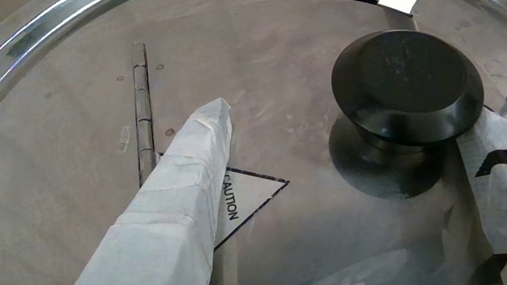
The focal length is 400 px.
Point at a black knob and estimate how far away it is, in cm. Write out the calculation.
Pixel: (407, 85)
Edges: (332, 88), (483, 88)
Span in pixels = 483 − 332 = 151 px
Actual span ≈ 4.2 cm
Distance = focal length × actual span / span in pixels = 400 × 4.2 / 151 = 11.1 cm
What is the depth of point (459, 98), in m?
0.106
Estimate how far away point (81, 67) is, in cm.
15.0
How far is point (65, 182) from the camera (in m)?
0.122
